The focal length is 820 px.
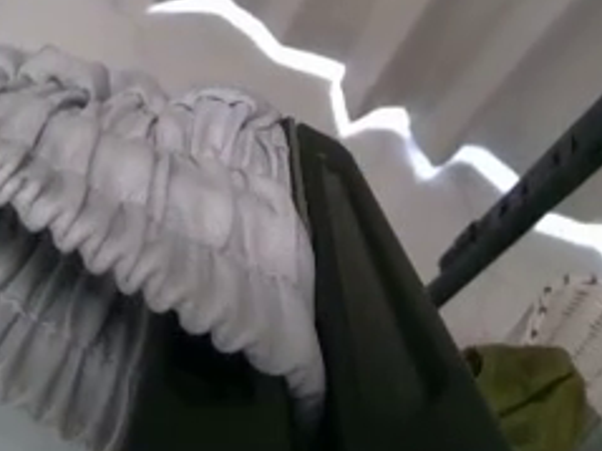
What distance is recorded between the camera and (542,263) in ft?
5.067

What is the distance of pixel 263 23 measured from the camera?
1.554 metres

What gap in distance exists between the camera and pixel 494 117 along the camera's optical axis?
1484 millimetres

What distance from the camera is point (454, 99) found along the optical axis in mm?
1477

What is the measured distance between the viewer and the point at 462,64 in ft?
4.732

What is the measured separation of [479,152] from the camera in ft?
5.169

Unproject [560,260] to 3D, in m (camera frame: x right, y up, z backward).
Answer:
(0.465, -0.060, -1.561)

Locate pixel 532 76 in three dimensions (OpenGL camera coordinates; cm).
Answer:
(38.1, 25.2, -140.6)

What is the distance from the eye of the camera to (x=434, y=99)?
4.949 ft

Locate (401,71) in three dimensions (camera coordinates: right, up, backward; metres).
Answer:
(0.173, 0.276, -1.469)

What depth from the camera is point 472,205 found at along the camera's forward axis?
153.8 cm

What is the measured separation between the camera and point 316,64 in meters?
1.571
